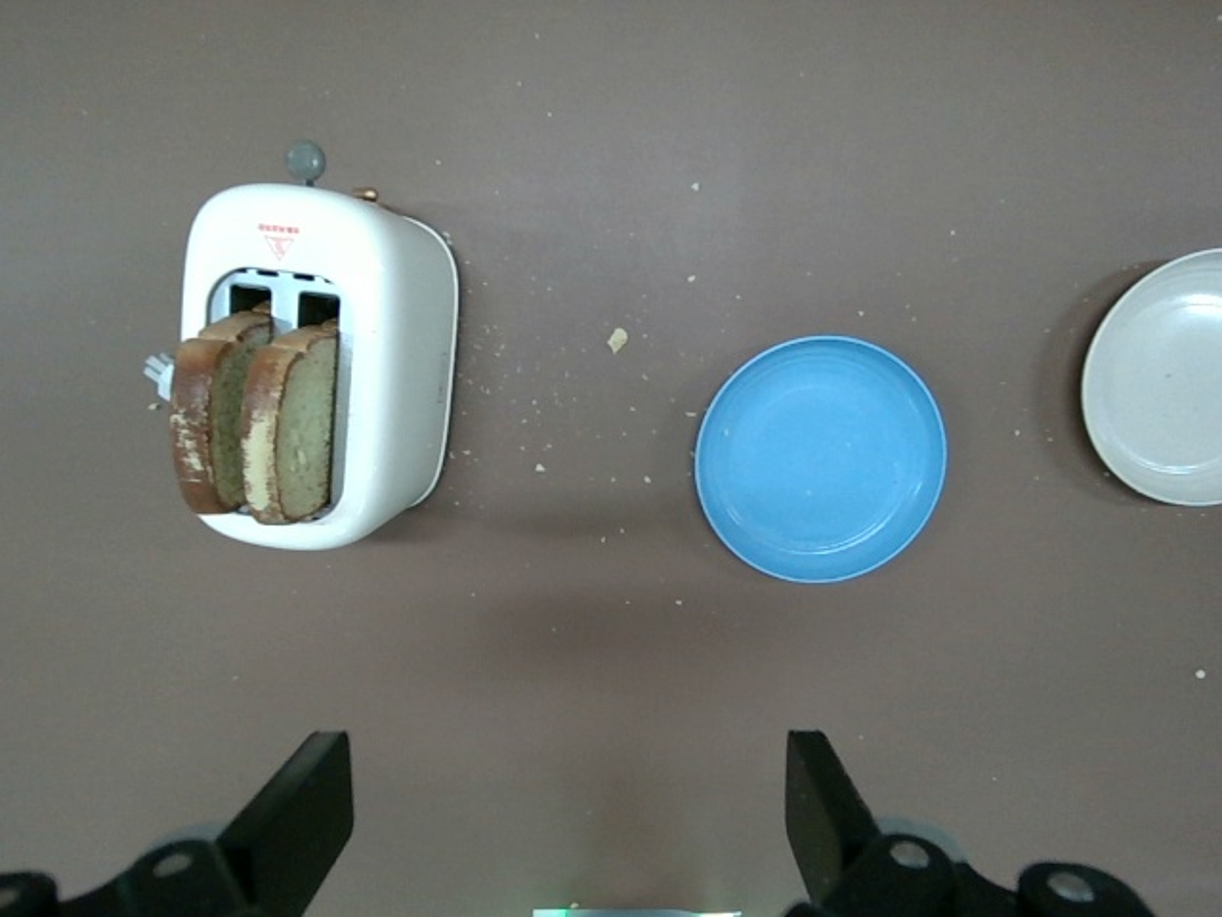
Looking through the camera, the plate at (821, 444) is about 23.5 in away.
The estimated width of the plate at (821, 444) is 7.8 in.
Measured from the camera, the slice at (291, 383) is 15.2 in away.
